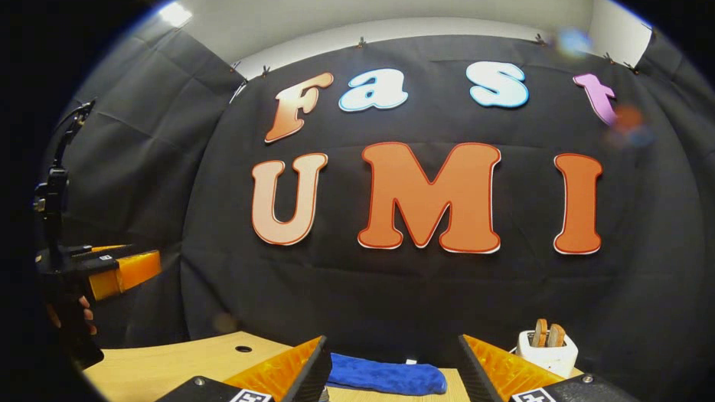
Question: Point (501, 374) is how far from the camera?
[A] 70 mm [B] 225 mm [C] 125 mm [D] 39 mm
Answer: A

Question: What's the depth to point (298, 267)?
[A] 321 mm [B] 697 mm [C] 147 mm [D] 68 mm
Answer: B

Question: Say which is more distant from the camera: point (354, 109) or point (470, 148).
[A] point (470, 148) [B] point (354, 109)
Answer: B

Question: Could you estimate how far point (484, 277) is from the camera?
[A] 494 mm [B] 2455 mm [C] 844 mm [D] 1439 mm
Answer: A

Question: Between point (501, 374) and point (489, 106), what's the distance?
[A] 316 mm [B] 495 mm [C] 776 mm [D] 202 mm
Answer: C

